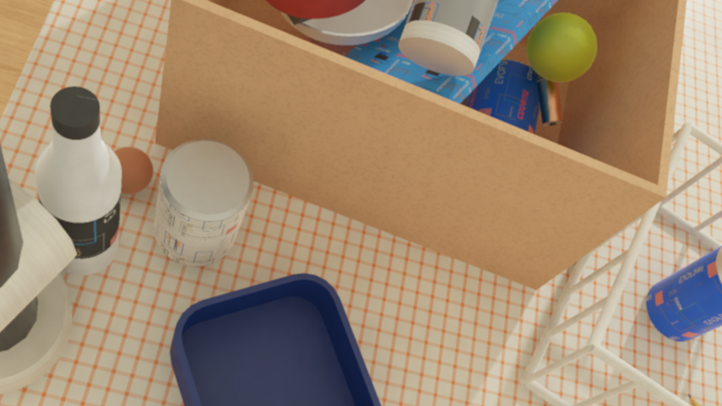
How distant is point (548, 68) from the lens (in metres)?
0.791

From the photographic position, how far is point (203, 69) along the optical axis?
66.0 centimetres

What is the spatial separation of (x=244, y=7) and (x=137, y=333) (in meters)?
0.366

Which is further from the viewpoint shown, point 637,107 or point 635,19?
point 635,19

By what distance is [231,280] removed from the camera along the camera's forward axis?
74.8cm

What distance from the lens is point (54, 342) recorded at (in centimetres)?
65.0

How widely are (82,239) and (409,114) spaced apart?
0.887 feet

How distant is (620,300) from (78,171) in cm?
55.4

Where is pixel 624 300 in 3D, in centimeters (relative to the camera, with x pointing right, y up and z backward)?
(27.1, -10.1, -85.4)

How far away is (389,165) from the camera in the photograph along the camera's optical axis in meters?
0.706

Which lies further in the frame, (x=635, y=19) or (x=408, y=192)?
(x=635, y=19)

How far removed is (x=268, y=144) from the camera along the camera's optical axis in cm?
73.1

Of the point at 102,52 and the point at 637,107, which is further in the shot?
the point at 102,52

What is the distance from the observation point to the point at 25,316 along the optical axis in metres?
0.613

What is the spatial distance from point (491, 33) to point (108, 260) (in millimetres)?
390

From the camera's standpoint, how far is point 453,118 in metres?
0.627

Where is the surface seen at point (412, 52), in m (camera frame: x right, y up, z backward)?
(0.043, 0.126, -0.698)

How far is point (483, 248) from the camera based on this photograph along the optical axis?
2.580 feet

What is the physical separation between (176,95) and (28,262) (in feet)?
0.713

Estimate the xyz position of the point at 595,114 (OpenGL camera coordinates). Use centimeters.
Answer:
(23.5, 8.9, -83.2)

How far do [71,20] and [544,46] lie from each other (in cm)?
45.9
